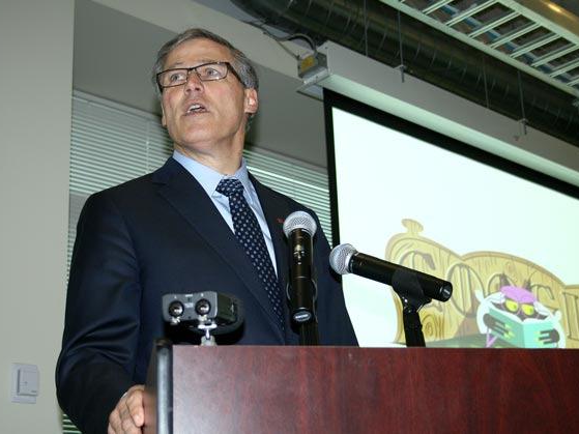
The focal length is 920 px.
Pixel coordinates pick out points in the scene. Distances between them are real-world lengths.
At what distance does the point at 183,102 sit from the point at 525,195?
11.5ft

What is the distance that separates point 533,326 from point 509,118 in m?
1.27

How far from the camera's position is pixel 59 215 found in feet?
11.5

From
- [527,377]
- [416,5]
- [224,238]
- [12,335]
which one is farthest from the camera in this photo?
[416,5]

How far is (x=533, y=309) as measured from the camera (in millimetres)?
4930

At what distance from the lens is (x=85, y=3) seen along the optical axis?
3982 millimetres

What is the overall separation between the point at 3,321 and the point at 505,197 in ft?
10.0

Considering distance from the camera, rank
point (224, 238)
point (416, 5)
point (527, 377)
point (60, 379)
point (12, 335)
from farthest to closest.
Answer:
point (416, 5) → point (12, 335) → point (224, 238) → point (60, 379) → point (527, 377)

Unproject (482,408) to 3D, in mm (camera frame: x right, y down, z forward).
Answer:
(252, 251, 1203)

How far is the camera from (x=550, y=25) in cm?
445

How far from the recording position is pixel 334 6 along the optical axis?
14.9 ft

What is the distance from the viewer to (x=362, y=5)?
4.68m

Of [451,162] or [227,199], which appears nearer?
[227,199]

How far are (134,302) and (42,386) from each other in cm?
160

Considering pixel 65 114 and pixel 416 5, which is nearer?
pixel 65 114

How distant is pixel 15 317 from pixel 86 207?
4.56 feet

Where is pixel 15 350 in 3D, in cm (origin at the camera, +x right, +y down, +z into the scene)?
(-96, 47, 320)

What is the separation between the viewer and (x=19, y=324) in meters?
3.24

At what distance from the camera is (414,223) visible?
4.65 metres

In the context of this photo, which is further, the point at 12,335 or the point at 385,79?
the point at 385,79

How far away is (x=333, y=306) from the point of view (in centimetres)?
218

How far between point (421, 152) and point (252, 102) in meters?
2.46

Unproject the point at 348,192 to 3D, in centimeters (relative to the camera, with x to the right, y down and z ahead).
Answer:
(28, -12, 438)
